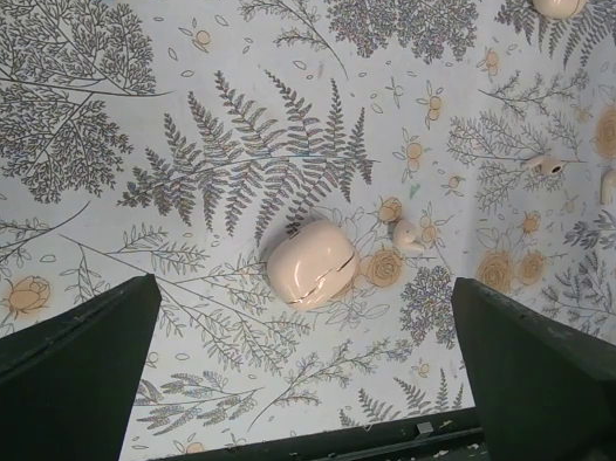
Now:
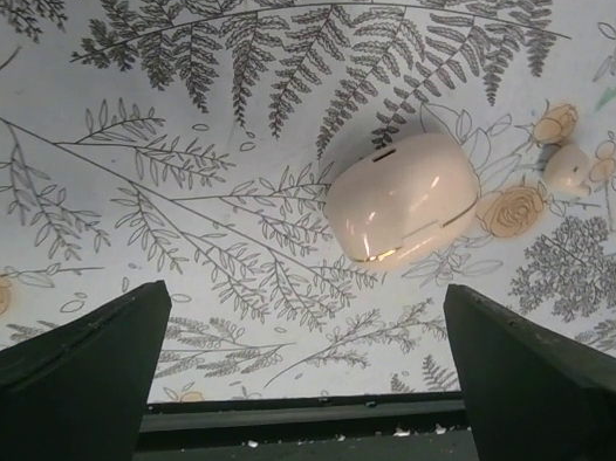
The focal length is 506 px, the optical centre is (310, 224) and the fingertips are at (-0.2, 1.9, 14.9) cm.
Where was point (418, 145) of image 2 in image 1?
[313, 226]
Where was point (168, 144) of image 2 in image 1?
[170, 247]
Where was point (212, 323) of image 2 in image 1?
[205, 376]
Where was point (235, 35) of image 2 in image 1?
[203, 181]
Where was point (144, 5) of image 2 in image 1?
[155, 171]
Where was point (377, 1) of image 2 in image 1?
[273, 156]
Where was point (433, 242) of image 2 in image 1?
[336, 282]
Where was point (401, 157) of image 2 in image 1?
[304, 233]
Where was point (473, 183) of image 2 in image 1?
[349, 244]
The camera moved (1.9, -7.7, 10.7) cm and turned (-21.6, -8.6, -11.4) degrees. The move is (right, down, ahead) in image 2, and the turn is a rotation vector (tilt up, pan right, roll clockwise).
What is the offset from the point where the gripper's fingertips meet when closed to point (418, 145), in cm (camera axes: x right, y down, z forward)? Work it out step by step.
Match in image 1: (313, 226)
Lens distortion: small
Corrected for the turn = (313, 226) rotated by (21.6, 8.6, 11.4) degrees = (413, 34)
Disparity in y = 34 - 145 = -111 px
Pixels from centre = 34 - 224 = -190 px
Depth = (focal length × move down - pixels from centre × move ahead) / disparity = (506 × (-7.7) - (-190) × 10.7) / (-111) = (-3896.2 - (-2033)) / (-111) = -1863.2 / (-111) = 16.8 cm
Right of the camera = (x - centre x) × depth / focal length = (418 - 310) × 16.8 / 506 = 3.6 cm
Down from the camera = (y - centre y) × depth / focal length = (145 - 224) × 16.8 / 506 = -2.6 cm
From the fingertips = (right, down, depth) - fingertips = (3.6, -2.6, 16.8) - (-0.2, 1.9, 14.9) = (3.8, -4.5, 1.9) cm
Is that point where the fingertips would close? no
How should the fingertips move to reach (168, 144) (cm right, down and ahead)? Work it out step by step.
Match in image 1: (170, 247)
Lens distortion: small
Corrected for the turn = (170, 247) rotated by (21.6, 8.6, 11.4) degrees = (261, 31)
Disparity in y = 31 - 144 = -113 px
Pixels from centre = 31 - 224 = -193 px
Depth = (focal length × move down - pixels from centre × move ahead) / disparity = (506 × (-7.7) - (-193) × 10.7) / (-113) = (-3896.2 - (-2065.1)) / (-113) = -1831.1 / (-113) = 16.2 cm
Right of the camera = (x - centre x) × depth / focal length = (168 - 310) × 16.2 / 506 = -4.5 cm
Down from the camera = (y - centre y) × depth / focal length = (144 - 224) × 16.2 / 506 = -2.6 cm
From the fingertips = (right, down, depth) - fingertips = (-4.5, -2.6, 16.2) - (-0.2, 1.9, 14.9) = (-4.3, -4.5, 1.3) cm
Is that point where the fingertips would close? no
